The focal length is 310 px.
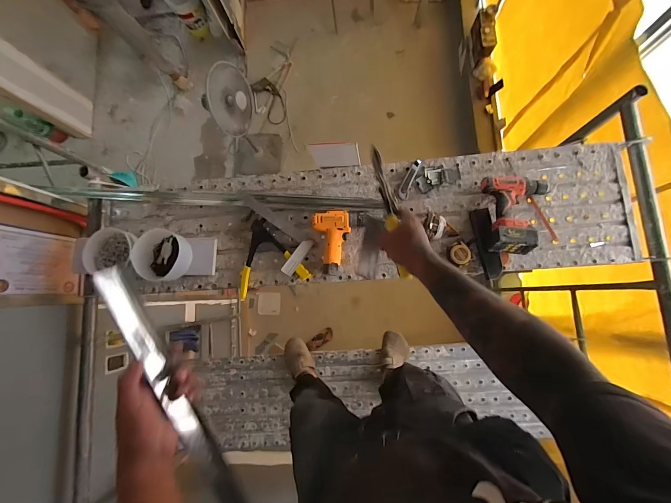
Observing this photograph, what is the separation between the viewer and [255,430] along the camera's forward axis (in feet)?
4.44

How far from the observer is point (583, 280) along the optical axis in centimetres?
152.5

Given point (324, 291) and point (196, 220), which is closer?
point (196, 220)

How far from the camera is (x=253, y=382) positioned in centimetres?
137.1

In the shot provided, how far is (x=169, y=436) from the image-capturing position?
0.40 meters

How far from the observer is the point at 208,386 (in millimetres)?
1383

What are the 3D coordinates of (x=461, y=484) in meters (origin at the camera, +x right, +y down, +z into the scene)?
(0.130, 0.241, 0.320)

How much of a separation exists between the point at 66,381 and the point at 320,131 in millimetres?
2285

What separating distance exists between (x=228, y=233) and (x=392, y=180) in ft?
1.86

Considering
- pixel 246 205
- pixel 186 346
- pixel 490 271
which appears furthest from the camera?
pixel 186 346

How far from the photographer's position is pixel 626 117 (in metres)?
1.00

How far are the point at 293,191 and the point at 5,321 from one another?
991 mm

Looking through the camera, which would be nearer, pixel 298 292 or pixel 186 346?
pixel 186 346

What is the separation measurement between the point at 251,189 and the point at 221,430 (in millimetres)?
1071

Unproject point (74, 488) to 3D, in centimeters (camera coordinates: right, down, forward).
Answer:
(-85.9, 78.2, 102.2)

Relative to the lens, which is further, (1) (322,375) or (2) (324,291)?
(2) (324,291)

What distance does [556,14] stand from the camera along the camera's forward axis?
1.72 m

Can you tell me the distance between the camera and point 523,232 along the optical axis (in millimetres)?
834

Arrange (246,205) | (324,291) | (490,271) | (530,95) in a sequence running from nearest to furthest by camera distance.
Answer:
(490,271) < (246,205) < (530,95) < (324,291)

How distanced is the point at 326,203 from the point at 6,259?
1002 millimetres

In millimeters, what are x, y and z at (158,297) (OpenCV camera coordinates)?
(-903, 236, 1579)

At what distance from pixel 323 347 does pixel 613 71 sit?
2.40 metres

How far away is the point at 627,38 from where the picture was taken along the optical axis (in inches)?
49.42
